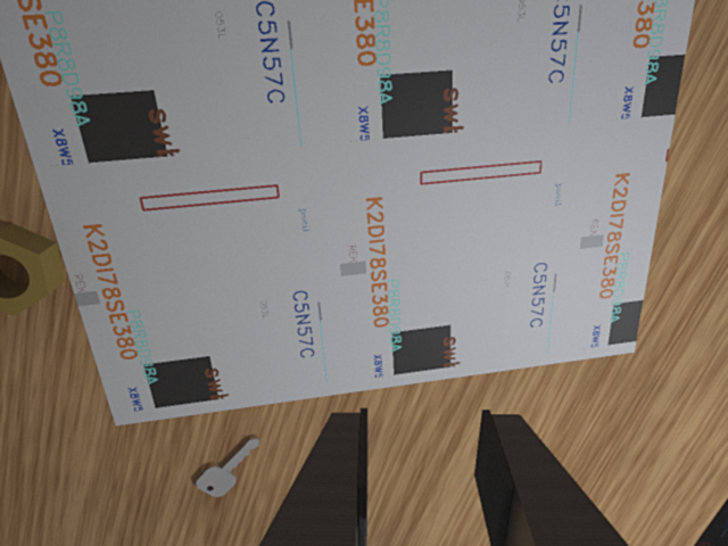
the nut at (x=38, y=265) camera depth (mm)	206
distance camera to the key at (x=224, y=472) (mm)	276
the point at (x=460, y=369) camera distance (mm)	278
the point at (x=1, y=276) z distance from camera (mm)	219
spatial distance the nut at (x=38, y=265) to the key at (x=224, y=472) (mm)	148
the point at (x=576, y=287) z distance from camera (mm)	270
foreground pick, the point at (x=419, y=431) vs the point at (x=381, y=36)	point at (x=381, y=36)
camera-nearest of the point at (x=143, y=83) and the point at (x=671, y=185)	point at (x=143, y=83)
